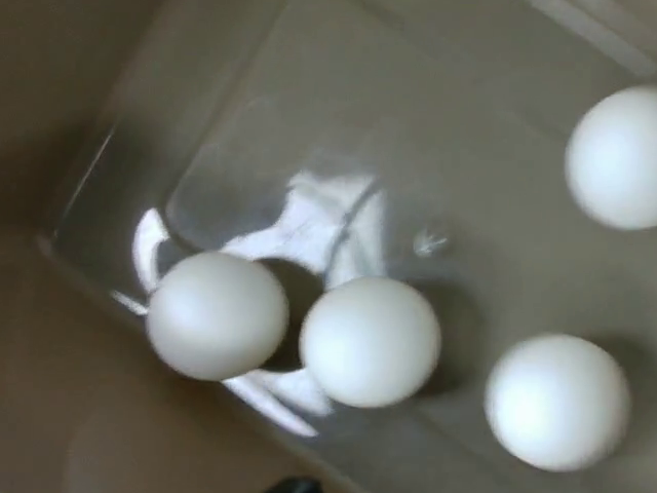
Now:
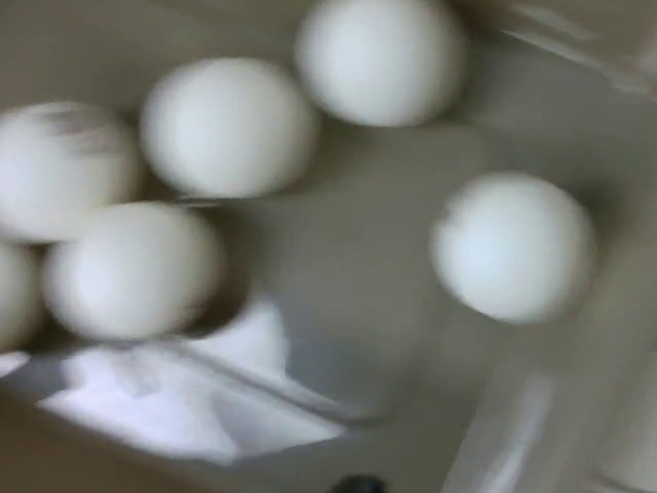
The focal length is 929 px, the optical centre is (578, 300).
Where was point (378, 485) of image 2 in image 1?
on the gripper
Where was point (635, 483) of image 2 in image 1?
out of view
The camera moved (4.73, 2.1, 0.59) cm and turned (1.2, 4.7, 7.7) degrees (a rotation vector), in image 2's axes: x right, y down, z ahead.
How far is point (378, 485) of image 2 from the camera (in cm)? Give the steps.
In image 1: it moves with the camera, so can't triangulate
Estimated depth ≈ 11.3 cm
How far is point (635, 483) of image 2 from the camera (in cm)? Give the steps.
In image 1: out of view, so can't triangulate
Estimated depth ≈ 26.1 cm
